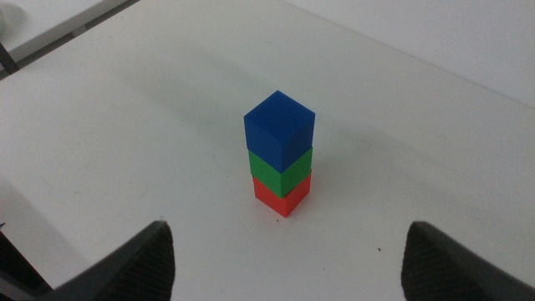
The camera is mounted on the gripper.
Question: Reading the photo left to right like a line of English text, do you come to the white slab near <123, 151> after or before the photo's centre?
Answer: Before.

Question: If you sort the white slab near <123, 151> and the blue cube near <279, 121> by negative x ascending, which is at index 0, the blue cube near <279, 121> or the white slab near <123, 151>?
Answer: The blue cube.

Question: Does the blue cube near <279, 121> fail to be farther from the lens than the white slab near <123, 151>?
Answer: Yes.

